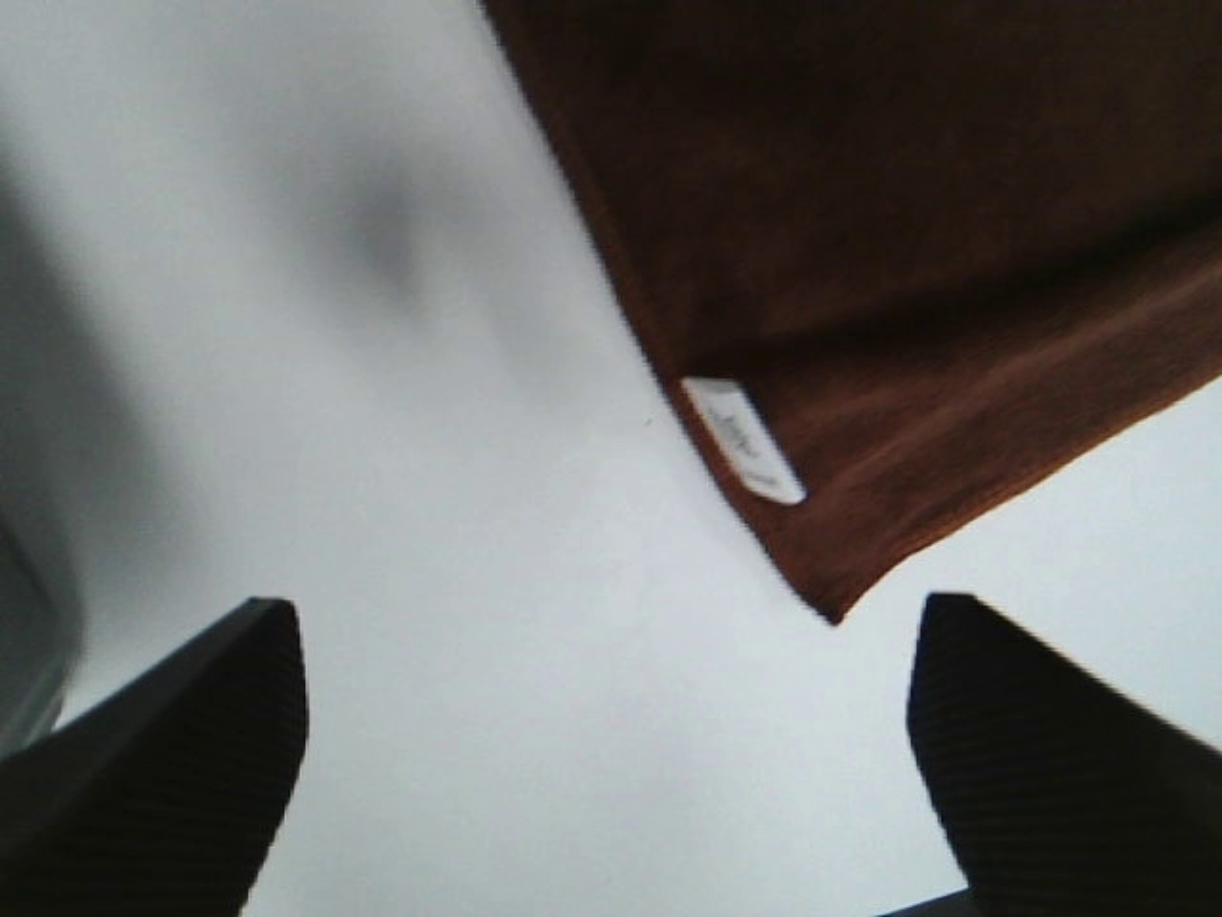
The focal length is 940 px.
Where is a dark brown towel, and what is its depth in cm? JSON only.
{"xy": [923, 220], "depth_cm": 19.6}
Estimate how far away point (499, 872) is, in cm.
26.5
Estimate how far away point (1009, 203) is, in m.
0.195
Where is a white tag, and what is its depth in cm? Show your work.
Pixel: (722, 405)
Edge pixels: (706, 378), (784, 504)
Size in pixels = sqrt((784 - 706)^2 + (504 - 378)^2) = 148 px
Real size: about 3.5 cm
Depth = focal length * real size / size in pixels = 940 * 3.5 / 148 = 22.2 cm
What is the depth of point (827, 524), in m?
0.224
